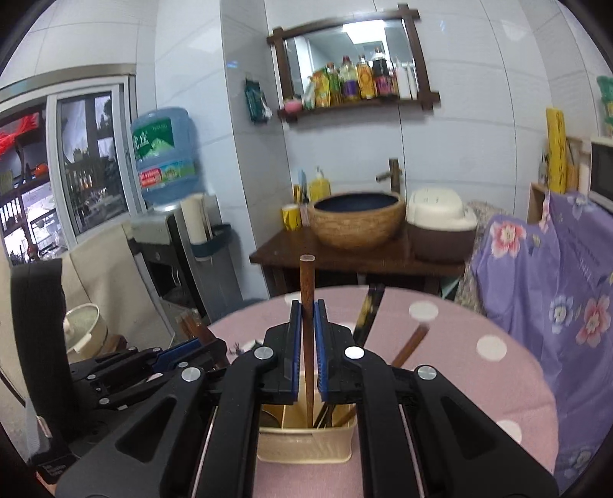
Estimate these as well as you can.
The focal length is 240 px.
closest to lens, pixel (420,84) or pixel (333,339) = pixel (333,339)
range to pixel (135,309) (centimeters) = 86.7
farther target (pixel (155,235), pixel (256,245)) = pixel (256,245)
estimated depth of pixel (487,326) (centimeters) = 37.7
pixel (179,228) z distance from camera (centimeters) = 76.7
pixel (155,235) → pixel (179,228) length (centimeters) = 11.7
